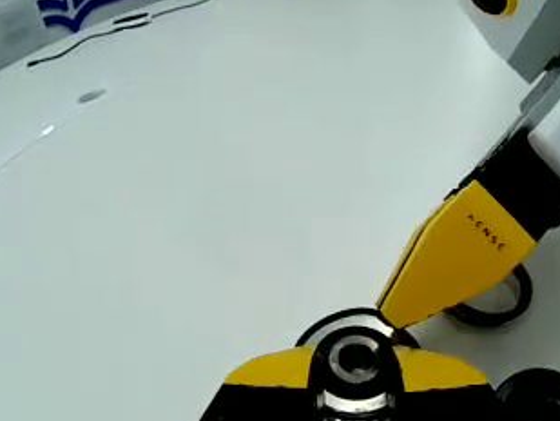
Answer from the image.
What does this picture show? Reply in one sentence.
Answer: Yellow and black gripper parts meet around a round black and silver object over a white surface, with another dark ring nearby.
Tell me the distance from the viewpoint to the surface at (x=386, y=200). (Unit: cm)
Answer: About 22.4 centimeters
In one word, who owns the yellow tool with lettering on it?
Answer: Unknown
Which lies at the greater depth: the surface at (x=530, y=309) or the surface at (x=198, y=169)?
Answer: The surface at (x=198, y=169)
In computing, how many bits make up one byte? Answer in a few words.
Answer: Eight bits
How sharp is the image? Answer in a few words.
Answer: Somewhat soft and blurry
